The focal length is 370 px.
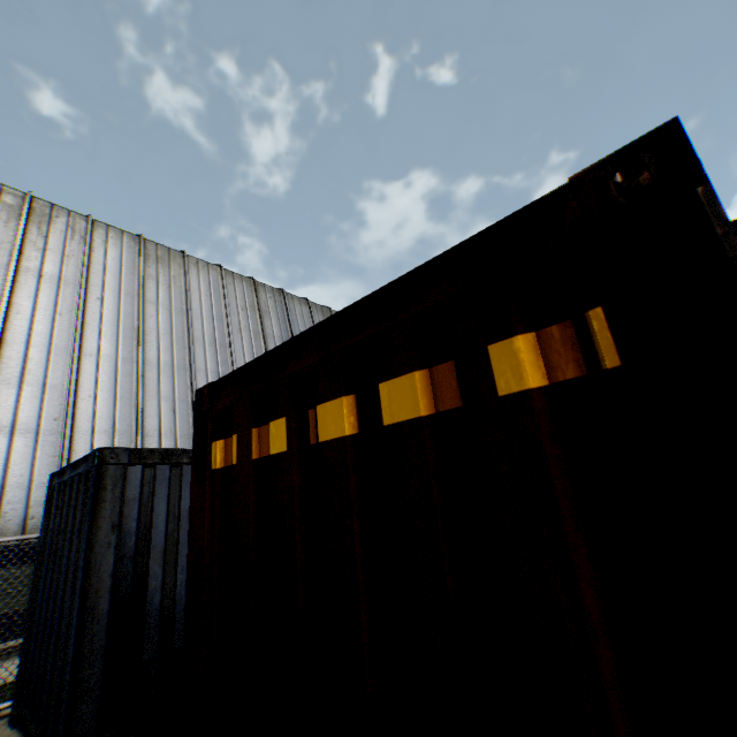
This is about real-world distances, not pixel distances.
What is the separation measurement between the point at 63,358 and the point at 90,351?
616 mm

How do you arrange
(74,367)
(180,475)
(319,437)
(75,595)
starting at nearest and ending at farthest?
(319,437) < (75,595) < (180,475) < (74,367)

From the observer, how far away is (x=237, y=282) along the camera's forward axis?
15.0 meters

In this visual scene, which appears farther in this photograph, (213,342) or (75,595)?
(213,342)

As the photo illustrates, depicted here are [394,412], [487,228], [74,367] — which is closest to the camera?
[487,228]

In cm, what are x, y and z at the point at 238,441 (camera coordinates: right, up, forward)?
(-71, -40, 201)

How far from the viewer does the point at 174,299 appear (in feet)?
40.6

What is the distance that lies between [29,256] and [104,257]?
184 centimetres

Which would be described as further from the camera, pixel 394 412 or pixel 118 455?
pixel 118 455

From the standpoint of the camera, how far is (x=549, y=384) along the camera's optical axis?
1.01 m

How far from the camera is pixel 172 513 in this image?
4.37 m

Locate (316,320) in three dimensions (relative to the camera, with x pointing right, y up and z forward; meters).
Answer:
(-2.50, 2.28, 17.59)

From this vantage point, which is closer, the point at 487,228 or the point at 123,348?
the point at 487,228

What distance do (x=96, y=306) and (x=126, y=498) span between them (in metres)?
8.64

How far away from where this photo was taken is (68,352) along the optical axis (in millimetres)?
9266

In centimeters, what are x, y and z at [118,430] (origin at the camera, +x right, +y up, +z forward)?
(-623, -153, 917)

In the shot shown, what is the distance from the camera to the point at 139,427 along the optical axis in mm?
9445

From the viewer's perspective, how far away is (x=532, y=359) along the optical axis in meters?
1.04

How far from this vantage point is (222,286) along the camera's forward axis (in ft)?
46.9

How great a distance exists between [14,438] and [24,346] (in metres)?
2.31

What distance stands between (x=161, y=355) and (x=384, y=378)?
11503 mm

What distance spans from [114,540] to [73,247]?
10629 mm

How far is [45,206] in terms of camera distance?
10812mm
